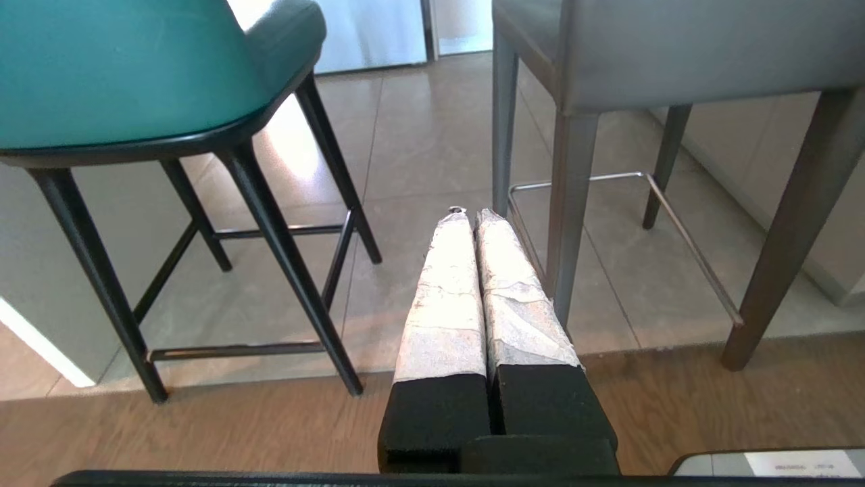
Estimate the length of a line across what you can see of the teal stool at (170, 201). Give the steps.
Physical size ≈ 52.9 cm
Edges: (46, 201), (359, 201)
Size in pixels = 359 − 46 = 313 px
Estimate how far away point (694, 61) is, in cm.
44.9
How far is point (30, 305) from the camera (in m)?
0.783
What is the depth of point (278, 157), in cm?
159.6
